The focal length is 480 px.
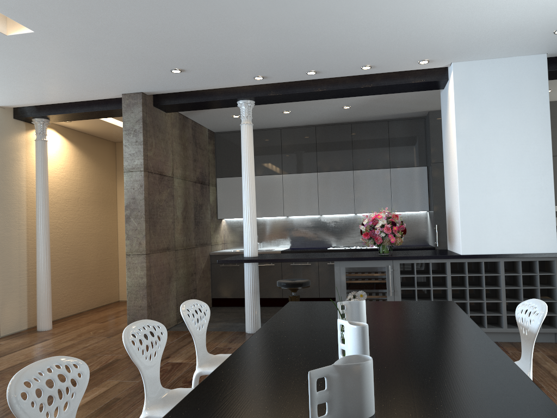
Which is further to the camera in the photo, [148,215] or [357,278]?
[148,215]

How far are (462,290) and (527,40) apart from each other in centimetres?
268

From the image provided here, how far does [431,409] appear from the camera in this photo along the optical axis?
1483 mm

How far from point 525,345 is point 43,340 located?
214 inches

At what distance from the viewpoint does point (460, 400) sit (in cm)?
155

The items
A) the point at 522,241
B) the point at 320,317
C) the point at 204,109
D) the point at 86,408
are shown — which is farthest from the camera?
the point at 204,109

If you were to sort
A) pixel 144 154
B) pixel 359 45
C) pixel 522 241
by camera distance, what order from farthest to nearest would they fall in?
pixel 144 154 → pixel 522 241 → pixel 359 45

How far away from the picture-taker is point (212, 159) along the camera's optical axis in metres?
8.35

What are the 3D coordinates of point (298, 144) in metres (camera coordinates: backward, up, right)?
(-8.21, 1.10, 0.34)

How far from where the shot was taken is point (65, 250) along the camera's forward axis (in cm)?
755

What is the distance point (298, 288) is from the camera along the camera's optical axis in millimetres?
5248

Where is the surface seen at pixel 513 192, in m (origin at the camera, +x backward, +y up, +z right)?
(-5.03, 0.17, 2.45)

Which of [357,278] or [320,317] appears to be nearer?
[320,317]

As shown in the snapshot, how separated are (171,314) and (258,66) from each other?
11.2ft

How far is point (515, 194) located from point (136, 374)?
4.16 meters

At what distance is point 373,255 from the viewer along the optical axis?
18.0 ft

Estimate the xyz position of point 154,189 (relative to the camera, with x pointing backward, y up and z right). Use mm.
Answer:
(-6093, 251, -1570)

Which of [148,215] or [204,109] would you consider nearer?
[148,215]

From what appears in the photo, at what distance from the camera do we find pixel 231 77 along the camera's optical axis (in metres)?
5.43

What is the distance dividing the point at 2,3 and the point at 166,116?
307cm

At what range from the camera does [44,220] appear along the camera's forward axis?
6608 millimetres

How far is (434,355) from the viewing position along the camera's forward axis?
6.81 ft

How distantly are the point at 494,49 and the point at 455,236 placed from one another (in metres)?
2.02
